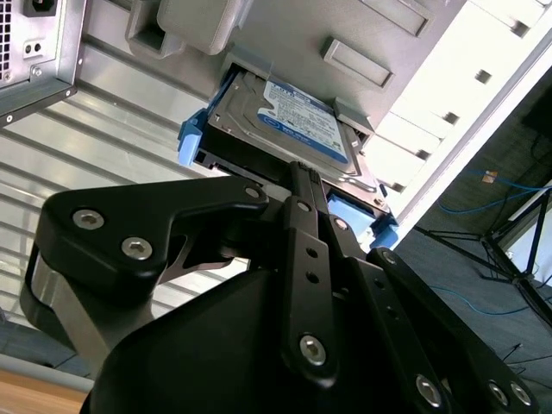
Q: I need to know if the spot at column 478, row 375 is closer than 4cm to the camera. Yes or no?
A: no
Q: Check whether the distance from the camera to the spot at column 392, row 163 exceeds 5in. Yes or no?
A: yes
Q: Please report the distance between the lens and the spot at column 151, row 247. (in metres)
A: Around 0.075m.
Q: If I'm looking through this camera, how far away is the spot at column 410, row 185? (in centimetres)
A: It's 33.9cm away.
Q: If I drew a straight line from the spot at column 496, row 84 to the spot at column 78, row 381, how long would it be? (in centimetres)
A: I get 100.4cm.
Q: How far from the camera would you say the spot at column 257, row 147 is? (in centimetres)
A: Estimated at 15.7cm.
